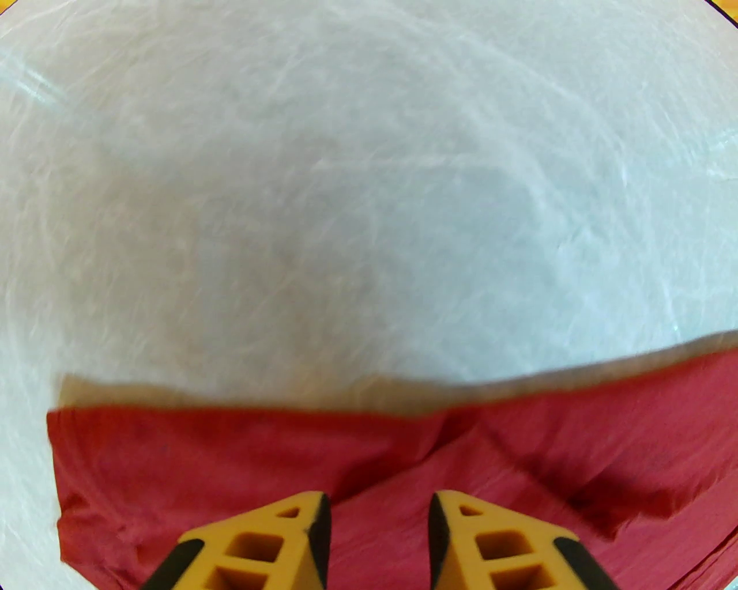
1. distance from camera to the surface at (378, 151), in inches?
around 5.2in
2. What's the depth of the surface at (287, 358) in this frame, in inches?
around 5.2in
3. In this picture, how far from the camera is the surface at (249, 419), in inches?
around 5.1in
